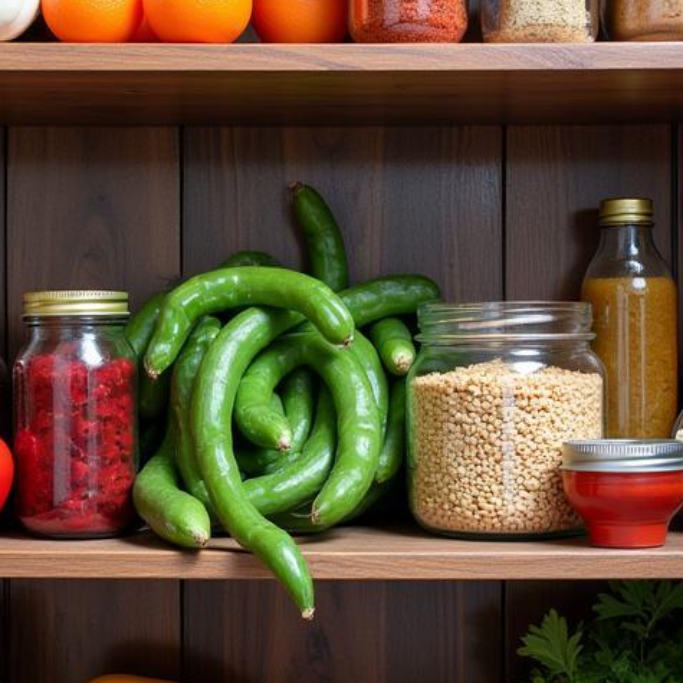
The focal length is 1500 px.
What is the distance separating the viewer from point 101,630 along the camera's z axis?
4.98ft

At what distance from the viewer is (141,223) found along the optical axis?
1535 millimetres

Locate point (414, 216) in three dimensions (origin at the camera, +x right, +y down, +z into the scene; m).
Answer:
(0.07, -0.13, 1.54)

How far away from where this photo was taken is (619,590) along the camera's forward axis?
145 centimetres

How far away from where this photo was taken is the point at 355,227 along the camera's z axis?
5.05 feet

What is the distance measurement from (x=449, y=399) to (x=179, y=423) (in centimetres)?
24

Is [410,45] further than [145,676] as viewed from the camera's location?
No

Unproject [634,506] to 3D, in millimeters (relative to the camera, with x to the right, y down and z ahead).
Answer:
(239, 135, 1221)

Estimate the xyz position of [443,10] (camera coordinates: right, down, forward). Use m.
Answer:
(0.08, -0.28, 1.28)

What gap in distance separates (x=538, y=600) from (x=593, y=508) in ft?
1.05

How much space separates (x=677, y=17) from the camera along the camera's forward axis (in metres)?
1.30

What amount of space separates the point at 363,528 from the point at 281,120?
420mm

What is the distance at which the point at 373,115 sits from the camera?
1.47m

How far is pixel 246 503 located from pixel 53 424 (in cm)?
19

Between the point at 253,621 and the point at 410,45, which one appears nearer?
the point at 410,45

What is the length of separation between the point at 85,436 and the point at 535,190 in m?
0.54

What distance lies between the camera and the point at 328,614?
1.52 meters

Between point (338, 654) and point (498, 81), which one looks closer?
point (498, 81)

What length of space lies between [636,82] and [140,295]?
53 centimetres

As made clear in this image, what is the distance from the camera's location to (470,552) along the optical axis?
1.22m

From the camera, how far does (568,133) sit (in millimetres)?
1548
